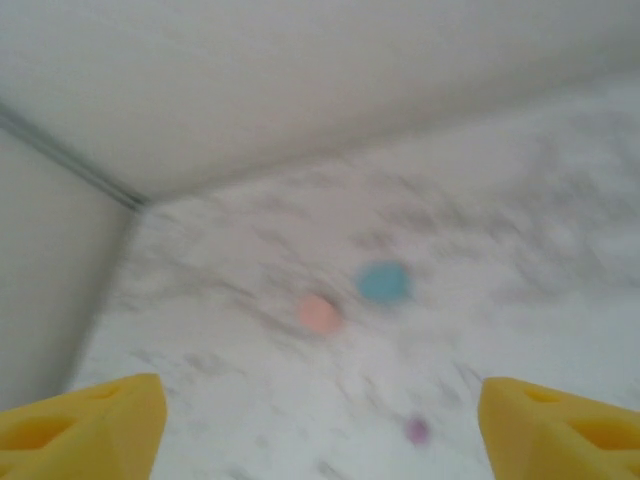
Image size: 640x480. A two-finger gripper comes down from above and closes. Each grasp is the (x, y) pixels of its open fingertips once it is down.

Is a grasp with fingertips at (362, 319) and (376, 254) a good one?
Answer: Yes

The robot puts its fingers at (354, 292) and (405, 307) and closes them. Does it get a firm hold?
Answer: No

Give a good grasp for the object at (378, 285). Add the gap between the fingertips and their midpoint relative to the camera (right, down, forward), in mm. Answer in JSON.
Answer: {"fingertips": [[381, 311], [388, 262]], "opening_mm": 63, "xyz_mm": [78, 52, 473]}

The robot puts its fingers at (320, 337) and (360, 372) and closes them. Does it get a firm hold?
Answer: No

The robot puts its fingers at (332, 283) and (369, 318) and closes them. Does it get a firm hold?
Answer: No

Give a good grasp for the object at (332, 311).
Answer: [[308, 337], [333, 296]]

